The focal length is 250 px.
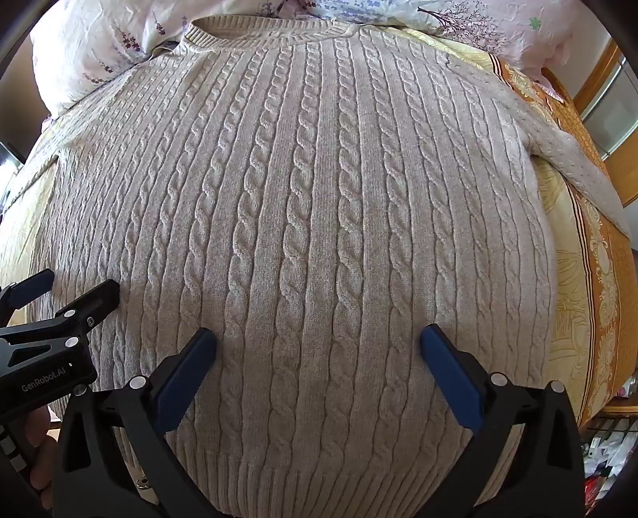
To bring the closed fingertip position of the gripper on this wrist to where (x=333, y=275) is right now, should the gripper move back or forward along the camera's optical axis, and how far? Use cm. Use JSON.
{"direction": "back", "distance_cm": 2.2}

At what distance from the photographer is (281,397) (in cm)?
9.4

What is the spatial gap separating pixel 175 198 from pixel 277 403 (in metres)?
0.12

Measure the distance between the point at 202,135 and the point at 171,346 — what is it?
0.13m

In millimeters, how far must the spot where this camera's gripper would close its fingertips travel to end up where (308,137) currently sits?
108

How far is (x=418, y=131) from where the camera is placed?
0.14 meters

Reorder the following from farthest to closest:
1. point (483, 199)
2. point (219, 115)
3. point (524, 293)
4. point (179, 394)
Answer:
point (219, 115)
point (483, 199)
point (524, 293)
point (179, 394)

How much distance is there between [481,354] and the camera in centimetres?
9.6

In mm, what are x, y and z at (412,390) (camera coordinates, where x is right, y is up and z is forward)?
(42, -60, 94)

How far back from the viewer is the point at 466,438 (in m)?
0.08

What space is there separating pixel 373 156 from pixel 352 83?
0.261 ft

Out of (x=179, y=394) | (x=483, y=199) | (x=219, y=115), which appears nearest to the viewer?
(x=179, y=394)

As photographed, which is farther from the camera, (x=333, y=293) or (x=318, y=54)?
(x=318, y=54)

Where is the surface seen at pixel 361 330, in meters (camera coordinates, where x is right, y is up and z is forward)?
(0.018, -0.031, 0.100)

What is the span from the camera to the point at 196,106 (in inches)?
5.88

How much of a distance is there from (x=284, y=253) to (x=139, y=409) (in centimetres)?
8.8

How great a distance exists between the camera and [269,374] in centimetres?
9.7

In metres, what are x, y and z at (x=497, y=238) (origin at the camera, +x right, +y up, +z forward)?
(0.101, 0.012, 0.113)

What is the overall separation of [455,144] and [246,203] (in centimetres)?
13.8

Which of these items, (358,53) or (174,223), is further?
(358,53)

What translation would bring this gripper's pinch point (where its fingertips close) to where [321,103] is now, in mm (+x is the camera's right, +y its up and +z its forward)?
(1, 142, 15)

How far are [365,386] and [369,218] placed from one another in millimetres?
77

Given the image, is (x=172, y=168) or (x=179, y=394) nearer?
(x=179, y=394)

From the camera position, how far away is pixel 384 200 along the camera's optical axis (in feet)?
0.39

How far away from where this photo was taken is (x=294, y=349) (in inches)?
3.90

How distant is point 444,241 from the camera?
113 mm

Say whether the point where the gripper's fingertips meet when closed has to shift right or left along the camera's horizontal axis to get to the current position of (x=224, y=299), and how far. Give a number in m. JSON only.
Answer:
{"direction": "left", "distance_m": 0.045}
